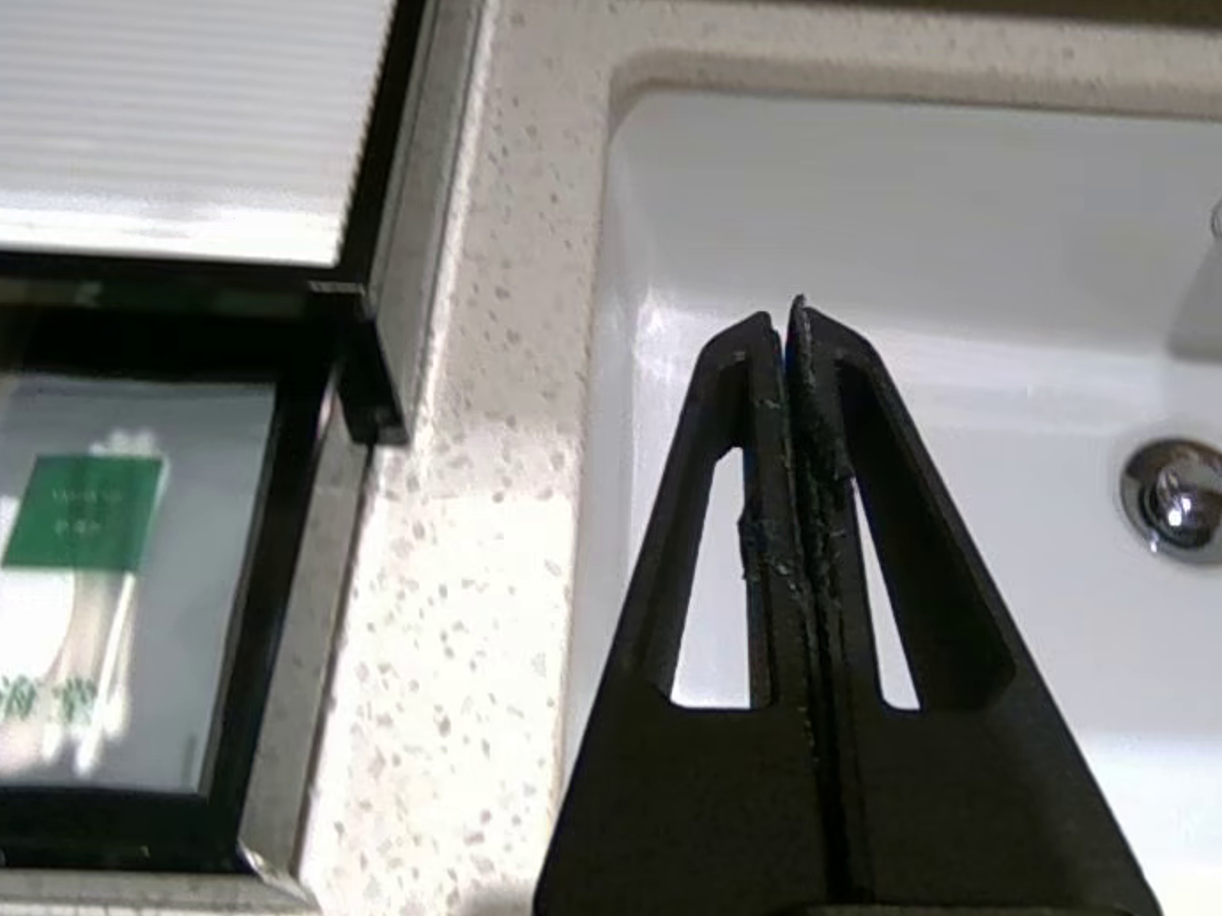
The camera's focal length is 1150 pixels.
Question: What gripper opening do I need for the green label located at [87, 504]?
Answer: 2.9 cm

